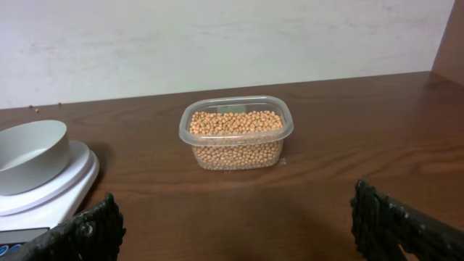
Which of the two, the bowl seen at column 34, row 142 or the scale seen at column 38, row 209, is closer to the fingers of the gripper? Tell me briefly.
Closest is the scale.
